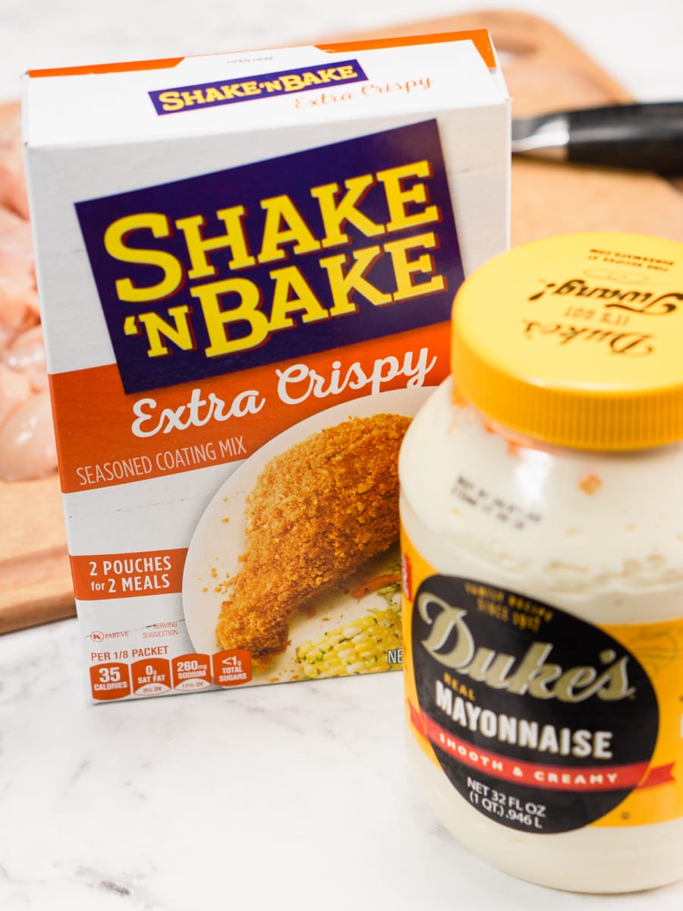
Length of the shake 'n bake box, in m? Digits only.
0.175

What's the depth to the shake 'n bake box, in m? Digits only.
0.473

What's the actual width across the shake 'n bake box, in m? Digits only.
0.110

